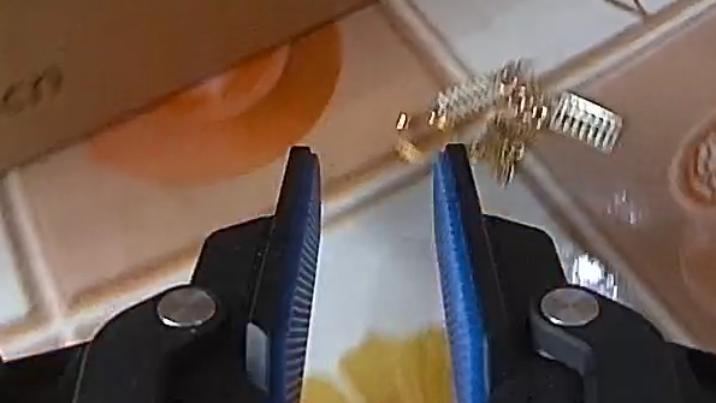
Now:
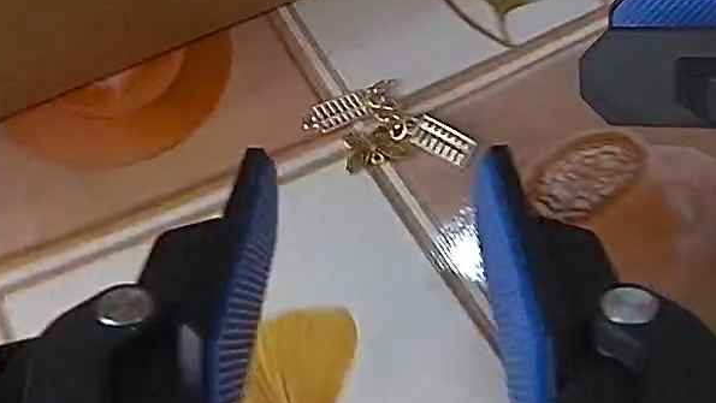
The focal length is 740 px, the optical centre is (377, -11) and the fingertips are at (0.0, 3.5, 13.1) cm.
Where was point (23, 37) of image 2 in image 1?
[102, 36]
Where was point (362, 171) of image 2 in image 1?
[500, 162]
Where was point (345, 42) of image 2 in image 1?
[468, 25]
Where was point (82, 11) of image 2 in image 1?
[174, 4]
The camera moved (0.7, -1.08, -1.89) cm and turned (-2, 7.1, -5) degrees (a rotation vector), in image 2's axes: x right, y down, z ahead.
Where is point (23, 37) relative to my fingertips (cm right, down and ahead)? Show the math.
Same point in image 1: (102, 36)
Lens distortion: noticeable, but triangulation still works here
Corrected for the turn = (102, 36) rotated by (2, -7.1, 5) degrees = (-10, -18)
Disparity in y = -18 - 37 = -55 px
Pixels from centre = -18 - (-11) = -7 px
Depth = (focal length · move down - pixels from centre · move ahead) / disparity = (740 · (-1.08) - (-7) · (-1.89)) / (-55) = (-799.2 - 13.23) / (-55) = -812.43 / (-55) = 14.8 cm
Right of the camera ≈ -7.7 cm
Down from the camera ≈ 1.1 cm
From the fingertips = (right, down, depth) - fingertips = (-7.7, 1.1, 14.8) - (0.0, 3.5, 13.1) = (-7.7, -2.4, 1.7) cm
If I closed now, would that point be between the fingertips? no
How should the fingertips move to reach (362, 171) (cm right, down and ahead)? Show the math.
Same point in image 1: (500, 162)
Lens distortion: small
Corrected for the turn = (500, 162) rotated by (2, -7.1, 5) degrees = (393, 139)
Disparity in y = 139 - 171 = -32 px
Pixels from centre = 139 - (-11) = 150 px
Depth = (focal length · move down - pixels from centre · move ahead) / disparity = (740 · (-1.08) - 150 · (-1.89)) / (-32) = (-799.2 - (-283.5)) / (-32) = -515.7 / (-32) = 16.1 cm
Right of the camera = (x - centre x) · depth / focal length = (362 - 377) · 16.1 / 740 = -0.3 cm
Down from the camera = (y - centre y) · depth / focal length = (171 - (-11)) · 16.1 / 740 = 4.0 cm
From the fingertips = (right, down, depth) - fingertips = (-0.3, 4.0, 16.1) - (0.0, 3.5, 13.1) = (-0.3, 0.5, 3.0) cm
If I closed now, would that point be between the fingertips? no
